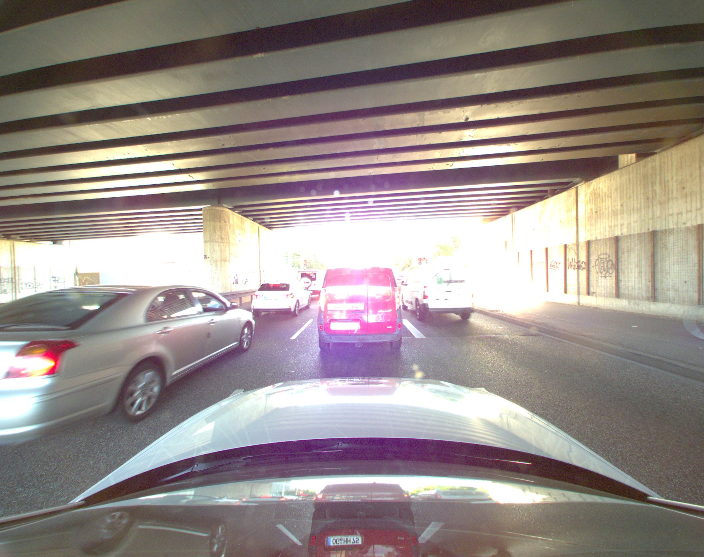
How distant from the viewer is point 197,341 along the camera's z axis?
3748 millimetres

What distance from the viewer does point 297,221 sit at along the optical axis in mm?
17596

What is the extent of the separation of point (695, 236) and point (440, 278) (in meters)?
6.17

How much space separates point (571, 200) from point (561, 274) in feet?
9.75

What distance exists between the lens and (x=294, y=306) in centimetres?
1006

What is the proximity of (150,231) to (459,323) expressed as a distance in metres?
23.5

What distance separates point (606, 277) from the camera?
29.7ft

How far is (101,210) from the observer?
1428cm

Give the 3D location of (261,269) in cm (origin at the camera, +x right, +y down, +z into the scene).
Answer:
(-618, -49, 1698)

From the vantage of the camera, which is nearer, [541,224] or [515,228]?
[541,224]

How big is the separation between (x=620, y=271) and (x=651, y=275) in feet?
3.19

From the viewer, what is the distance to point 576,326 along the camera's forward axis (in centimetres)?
669

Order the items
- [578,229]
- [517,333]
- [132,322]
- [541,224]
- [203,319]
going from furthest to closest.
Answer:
[541,224] > [578,229] > [517,333] > [203,319] > [132,322]

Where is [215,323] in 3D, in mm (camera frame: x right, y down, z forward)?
(-2306, 752, 4306)

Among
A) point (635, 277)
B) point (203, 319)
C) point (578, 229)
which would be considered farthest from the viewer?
point (578, 229)

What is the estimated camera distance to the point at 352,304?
520cm

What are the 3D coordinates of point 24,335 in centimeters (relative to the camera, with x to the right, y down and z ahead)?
(-281, 49, 222)

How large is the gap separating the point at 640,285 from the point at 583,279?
2139mm

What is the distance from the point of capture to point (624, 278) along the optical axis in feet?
27.8

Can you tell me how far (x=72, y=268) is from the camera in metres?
23.9

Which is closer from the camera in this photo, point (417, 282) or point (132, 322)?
point (132, 322)

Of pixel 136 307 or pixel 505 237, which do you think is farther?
pixel 505 237

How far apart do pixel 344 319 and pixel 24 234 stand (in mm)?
29610
